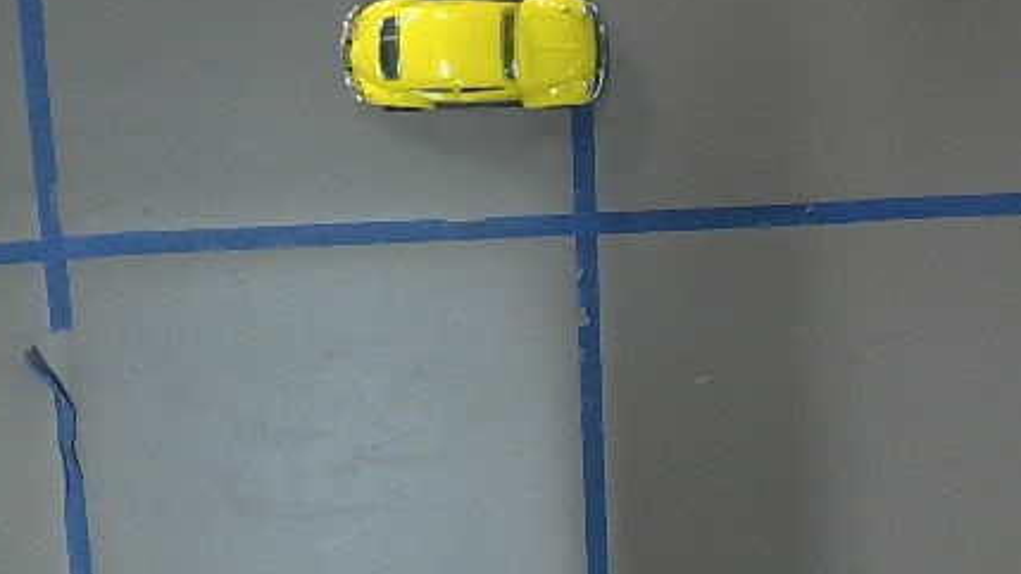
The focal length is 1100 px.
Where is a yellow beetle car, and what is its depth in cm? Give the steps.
Pixel: (412, 51)
Endpoints: (344, 57), (605, 49)
Size in pixels = √((605 − 344)² + (57 − 49)²) = 261 px
Actual size ≈ 11.3 cm
Distance = focal length × actual size / size in pixels = 1100 × 11.3 / 261 = 47.6 cm
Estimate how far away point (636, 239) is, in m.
0.51
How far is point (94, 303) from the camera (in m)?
0.50
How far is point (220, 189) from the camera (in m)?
0.50
